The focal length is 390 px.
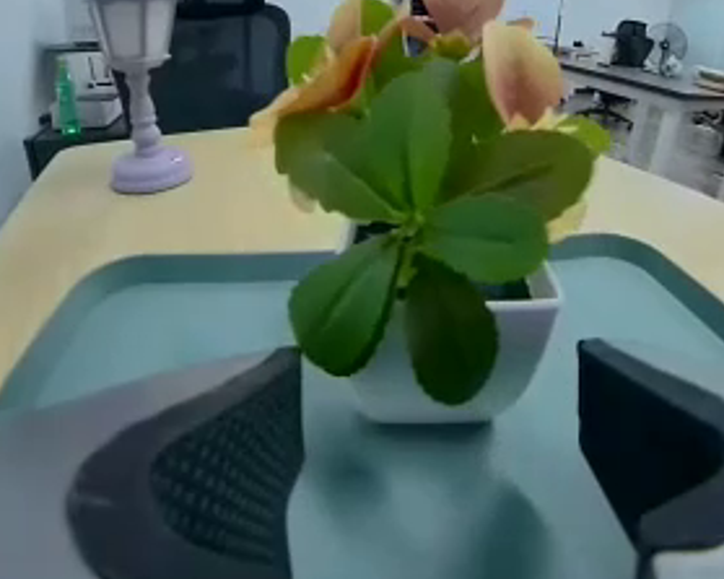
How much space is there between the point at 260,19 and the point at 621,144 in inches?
137.70

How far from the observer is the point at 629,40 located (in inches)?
107.06

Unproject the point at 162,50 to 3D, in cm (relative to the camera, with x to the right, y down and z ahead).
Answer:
(-17.5, -18.2, 27.6)

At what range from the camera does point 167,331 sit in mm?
204

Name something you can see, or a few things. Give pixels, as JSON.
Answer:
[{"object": "small white pot", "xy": [520, 349]}]

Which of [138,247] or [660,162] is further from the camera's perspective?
[660,162]

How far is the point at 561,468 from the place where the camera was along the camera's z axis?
0.141 meters

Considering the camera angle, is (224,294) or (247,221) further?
(247,221)

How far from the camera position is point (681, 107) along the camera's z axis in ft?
3.299

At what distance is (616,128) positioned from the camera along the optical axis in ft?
11.368

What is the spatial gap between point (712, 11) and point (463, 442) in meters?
8.121

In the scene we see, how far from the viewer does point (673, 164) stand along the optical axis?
8.270 feet

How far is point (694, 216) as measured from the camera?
0.911ft

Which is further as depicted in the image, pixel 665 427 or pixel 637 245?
pixel 637 245

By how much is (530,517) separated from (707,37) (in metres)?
8.035

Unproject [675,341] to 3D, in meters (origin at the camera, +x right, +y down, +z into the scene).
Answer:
(0.163, 0.039, 0.178)

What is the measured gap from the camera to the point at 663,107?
106.4 centimetres

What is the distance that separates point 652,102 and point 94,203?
5.322 ft
